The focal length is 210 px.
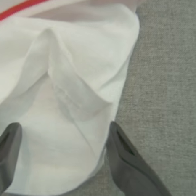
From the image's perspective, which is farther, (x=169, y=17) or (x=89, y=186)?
(x=169, y=17)

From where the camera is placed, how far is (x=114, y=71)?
0.371 ft

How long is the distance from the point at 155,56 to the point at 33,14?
0.243 ft

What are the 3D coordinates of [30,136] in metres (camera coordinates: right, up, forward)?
(-0.036, -0.021, 0.107)

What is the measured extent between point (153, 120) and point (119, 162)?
4.6 cm

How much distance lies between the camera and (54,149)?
108 millimetres

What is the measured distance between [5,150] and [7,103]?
31mm

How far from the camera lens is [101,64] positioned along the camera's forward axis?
0.364 ft

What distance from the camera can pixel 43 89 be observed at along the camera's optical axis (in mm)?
113

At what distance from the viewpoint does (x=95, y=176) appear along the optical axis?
109 mm

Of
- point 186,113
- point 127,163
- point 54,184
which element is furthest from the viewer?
point 186,113

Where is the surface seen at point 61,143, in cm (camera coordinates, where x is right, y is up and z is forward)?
(-2.0, -2.4, 10.9)

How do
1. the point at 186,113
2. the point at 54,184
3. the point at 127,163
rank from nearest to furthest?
the point at 127,163 → the point at 54,184 → the point at 186,113

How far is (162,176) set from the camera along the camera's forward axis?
0.377ft

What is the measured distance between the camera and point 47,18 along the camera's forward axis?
0.113 m

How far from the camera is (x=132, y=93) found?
124 millimetres

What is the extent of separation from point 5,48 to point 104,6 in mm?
57

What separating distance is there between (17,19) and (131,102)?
0.075 metres

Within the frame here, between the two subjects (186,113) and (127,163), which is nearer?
(127,163)

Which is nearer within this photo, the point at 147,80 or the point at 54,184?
the point at 54,184

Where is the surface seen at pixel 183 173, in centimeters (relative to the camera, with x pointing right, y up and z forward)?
(4.4, -4.0, 11.7)

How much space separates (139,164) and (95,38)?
0.065 metres

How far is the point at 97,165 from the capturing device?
0.109m
